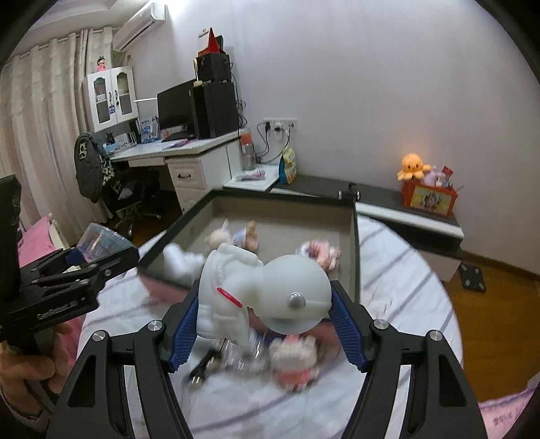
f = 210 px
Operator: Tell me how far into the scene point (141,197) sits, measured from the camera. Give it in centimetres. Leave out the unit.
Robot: 158.3
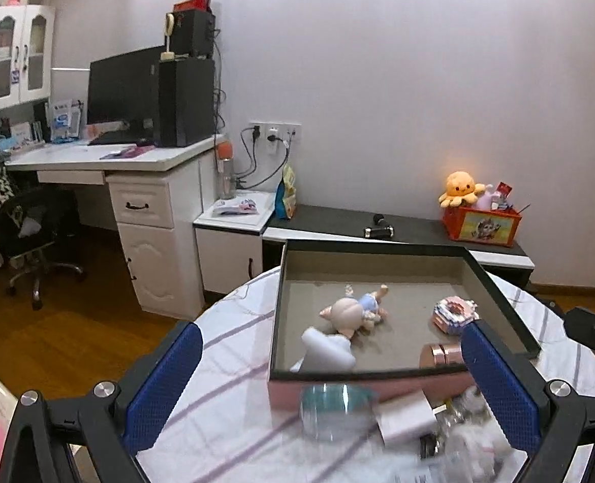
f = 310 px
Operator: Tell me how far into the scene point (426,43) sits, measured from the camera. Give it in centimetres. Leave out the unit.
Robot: 107.6
